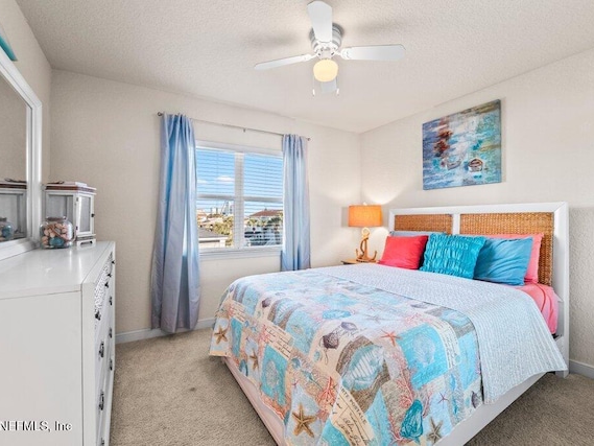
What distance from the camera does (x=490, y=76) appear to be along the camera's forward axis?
270 cm

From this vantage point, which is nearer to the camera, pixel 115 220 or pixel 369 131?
pixel 115 220

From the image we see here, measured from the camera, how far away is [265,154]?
11.7 ft

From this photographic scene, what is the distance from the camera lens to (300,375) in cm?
136

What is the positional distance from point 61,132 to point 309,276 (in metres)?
2.57

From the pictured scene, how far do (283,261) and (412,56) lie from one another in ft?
8.21

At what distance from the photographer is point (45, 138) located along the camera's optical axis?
7.58ft

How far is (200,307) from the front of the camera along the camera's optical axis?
3.18 meters

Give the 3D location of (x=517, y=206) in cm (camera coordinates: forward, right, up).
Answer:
(258, 193, 15)

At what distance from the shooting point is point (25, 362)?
831 mm

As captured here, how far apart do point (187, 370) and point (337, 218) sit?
2.72 meters

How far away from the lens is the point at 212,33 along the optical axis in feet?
6.76

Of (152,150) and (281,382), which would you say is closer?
(281,382)

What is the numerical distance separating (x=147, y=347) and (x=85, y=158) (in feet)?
6.12

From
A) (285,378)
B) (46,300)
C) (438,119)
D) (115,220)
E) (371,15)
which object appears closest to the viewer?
(46,300)

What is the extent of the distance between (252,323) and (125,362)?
1.34 metres

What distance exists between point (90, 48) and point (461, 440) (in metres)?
3.54

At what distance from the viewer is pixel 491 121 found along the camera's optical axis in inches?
113

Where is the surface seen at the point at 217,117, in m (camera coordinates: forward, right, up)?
(3.25, -0.91, 1.20)

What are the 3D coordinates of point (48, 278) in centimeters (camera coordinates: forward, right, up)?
(95, -84, -19)

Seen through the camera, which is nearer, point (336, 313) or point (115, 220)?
point (336, 313)

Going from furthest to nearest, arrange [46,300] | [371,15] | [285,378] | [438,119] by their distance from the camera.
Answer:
1. [438,119]
2. [371,15]
3. [285,378]
4. [46,300]

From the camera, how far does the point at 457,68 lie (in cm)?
255
